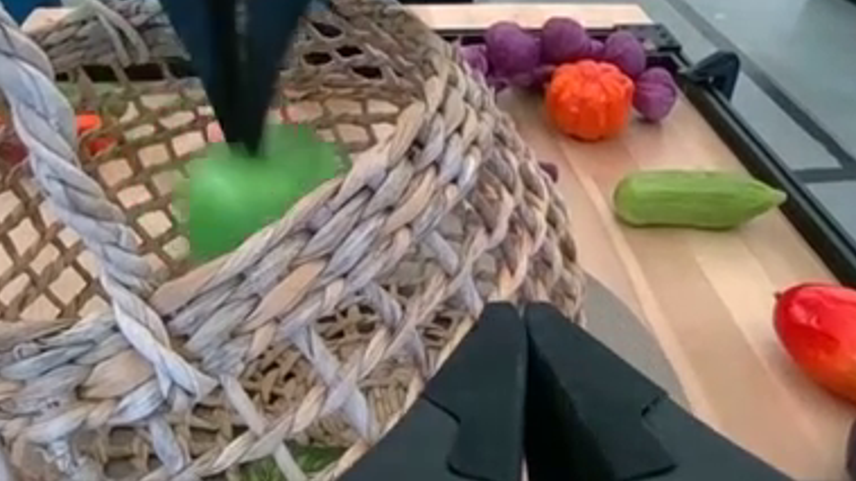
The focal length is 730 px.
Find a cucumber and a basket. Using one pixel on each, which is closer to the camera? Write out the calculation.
Cucumber: pixel (701, 199), depth: about 57.3 cm
Basket: pixel (32, 355), depth: about 19.2 cm
Depths: 19.2 < 57.3
Closer to the camera: basket
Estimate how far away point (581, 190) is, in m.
0.620
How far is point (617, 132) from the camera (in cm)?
68.1
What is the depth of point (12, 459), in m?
0.200
